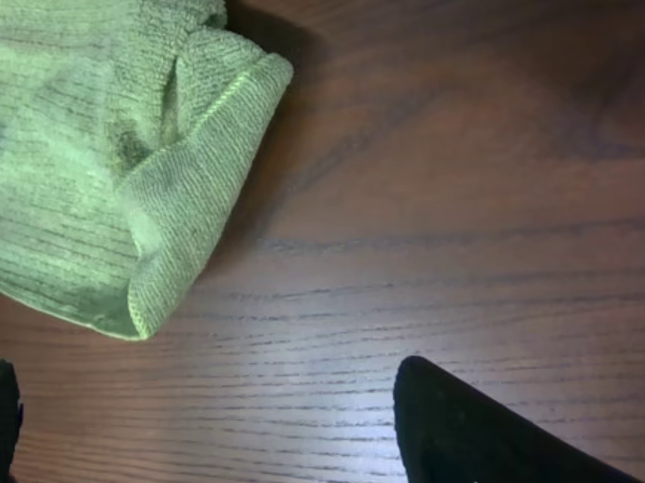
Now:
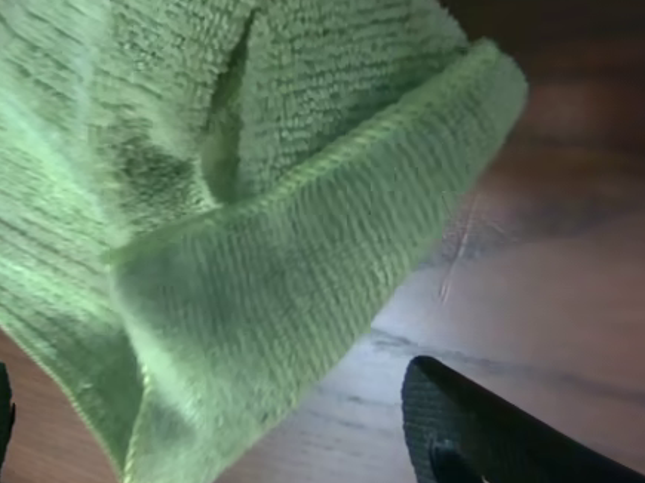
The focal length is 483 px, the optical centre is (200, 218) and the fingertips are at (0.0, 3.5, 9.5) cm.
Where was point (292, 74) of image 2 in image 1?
[194, 78]
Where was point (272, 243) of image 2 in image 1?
[191, 151]
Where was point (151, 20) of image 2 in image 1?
[131, 65]
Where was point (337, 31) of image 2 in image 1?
[212, 59]
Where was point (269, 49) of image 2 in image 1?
[184, 70]
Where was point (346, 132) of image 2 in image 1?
[219, 96]
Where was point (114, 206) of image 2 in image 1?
[119, 177]
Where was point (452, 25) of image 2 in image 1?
[258, 48]
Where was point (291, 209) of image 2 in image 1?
[198, 134]
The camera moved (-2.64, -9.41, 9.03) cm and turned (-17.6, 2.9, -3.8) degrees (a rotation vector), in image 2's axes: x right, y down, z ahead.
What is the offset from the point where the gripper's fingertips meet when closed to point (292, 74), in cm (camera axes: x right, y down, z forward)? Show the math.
In image 1: (194, 78)
Lens distortion: small
Without the rotation = (194, 78) rotated by (17.6, -2.9, 3.8) degrees = (183, -106)
Shift in y = -106 - 74 = -180 px
Pixels from centre = -106 - 218 = -324 px
Depth = (focal length × move down - pixels from centre × move ahead) / shift = (483 × (-9.41) - (-324) × 9.03) / (-180) = (-4545.03 - (-2925.72)) / (-180) = -1619.31 / (-180) = 9.0 cm
Right of the camera = (x - centre x) × depth / focal length = (292 - 200) × 9.0 / 483 = 1.7 cm
Down from the camera = (y - centre y) × depth / focal length = (74 - 218) × 9.0 / 483 = -2.7 cm
Offset = (right, down, depth) - fingertips = (1.7, -2.7, 9.0) - (0.0, 3.5, 9.5) = (1.7, -6.2, -0.5) cm
Between the fingers? no
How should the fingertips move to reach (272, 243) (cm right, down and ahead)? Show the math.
In image 1: (191, 151)
Lens distortion: small
Without the rotation = (191, 151) rotated by (17.6, -2.9, 3.8) degrees = (174, -14)
Shift in y = -14 - 243 = -257 px
Pixels from centre = -14 - 218 = -232 px
Depth = (focal length × move down - pixels from centre × move ahead) / shift = (483 × (-9.41) - (-232) × 9.03) / (-257) = (-4545.03 - (-2094.96)) / (-257) = -2450.07 / (-257) = 9.5 cm
Right of the camera = (x - centre x) × depth / focal length = (272 - 200) × 9.5 / 483 = 1.4 cm
Down from the camera = (y - centre y) × depth / focal length = (243 - 218) × 9.5 / 483 = 0.5 cm
Offset = (right, down, depth) - fingertips = (1.4, 0.5, 9.5) - (0.0, 3.5, 9.5) = (1.4, -3.0, 0.0) cm
Between the fingers? no
